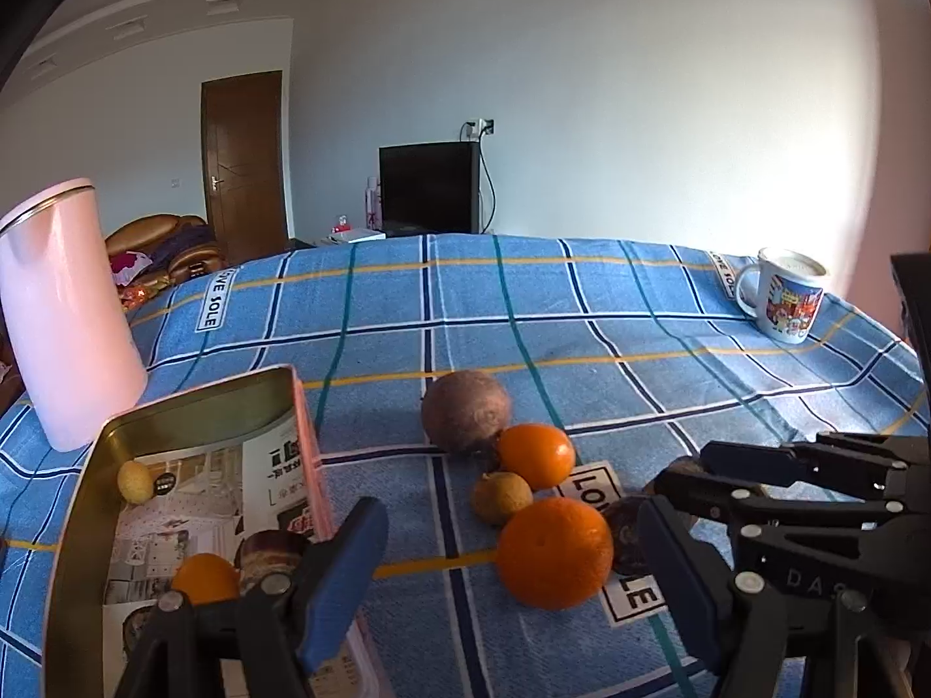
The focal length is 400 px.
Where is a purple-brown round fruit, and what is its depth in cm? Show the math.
Location: (465, 410)
Edges: (421, 411), (510, 411)
Size in the image = 510 - 421 = 89 px
Physical size ≈ 4.8 cm
Depth = focal length * physical size / size in the image = 400 * 4.8 / 89 = 21.6 cm
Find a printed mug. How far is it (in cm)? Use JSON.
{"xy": [787, 294], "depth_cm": 36.5}
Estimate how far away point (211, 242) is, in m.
2.397
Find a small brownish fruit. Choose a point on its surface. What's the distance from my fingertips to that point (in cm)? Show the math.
Where the fingertips would meet: pixel (509, 501), depth ≈ 13.1 cm
Small brownish fruit: pixel (501, 497), depth ≈ 17.8 cm
Forward = object depth - fingertip depth = 17.8 - 13.1 = 4.7 cm
Right of the fingertips ≈ -0.4 cm
Down from the fingertips ≈ 1.0 cm
Straight-line distance = sqrt(forward^2 + right^2 + down^2) = sqrt(4.7^2 + (-0.4)^2 + 1.0^2) = 4.8 cm
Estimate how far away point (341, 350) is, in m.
0.318
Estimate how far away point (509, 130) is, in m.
1.390
